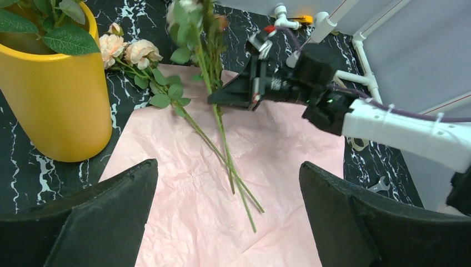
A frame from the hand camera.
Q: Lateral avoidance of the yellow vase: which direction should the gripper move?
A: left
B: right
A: B: right
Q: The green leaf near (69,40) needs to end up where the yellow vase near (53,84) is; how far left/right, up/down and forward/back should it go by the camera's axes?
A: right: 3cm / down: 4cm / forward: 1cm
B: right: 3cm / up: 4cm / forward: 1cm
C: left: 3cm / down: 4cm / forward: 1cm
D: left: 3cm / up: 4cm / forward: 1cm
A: C: left: 3cm / down: 4cm / forward: 1cm
